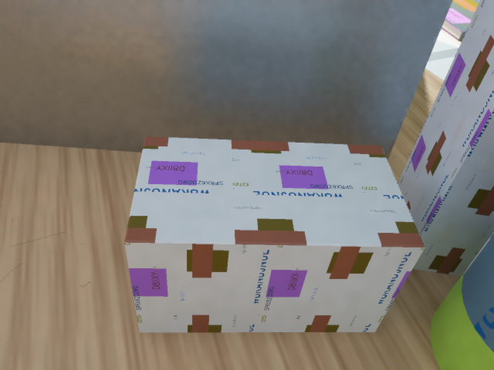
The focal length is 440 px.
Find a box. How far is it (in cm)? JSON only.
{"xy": [266, 237], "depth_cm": 17.7}
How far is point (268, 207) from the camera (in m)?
0.190
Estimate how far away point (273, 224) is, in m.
0.183
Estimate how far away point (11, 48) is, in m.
0.265
